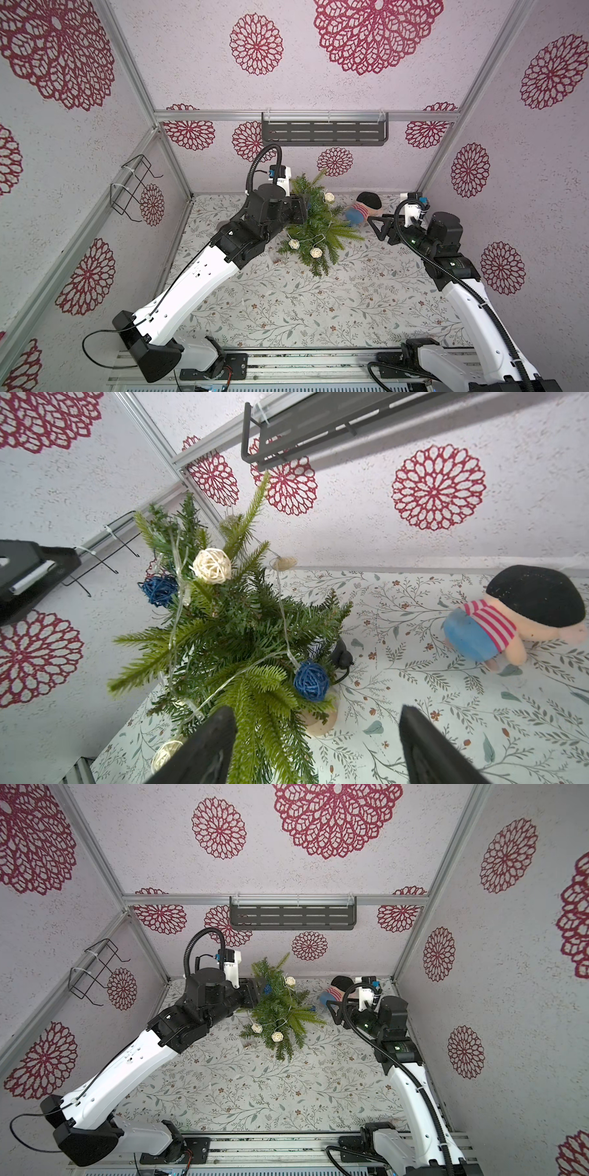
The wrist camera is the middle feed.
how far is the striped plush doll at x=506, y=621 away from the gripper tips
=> It measures 0.367 m.
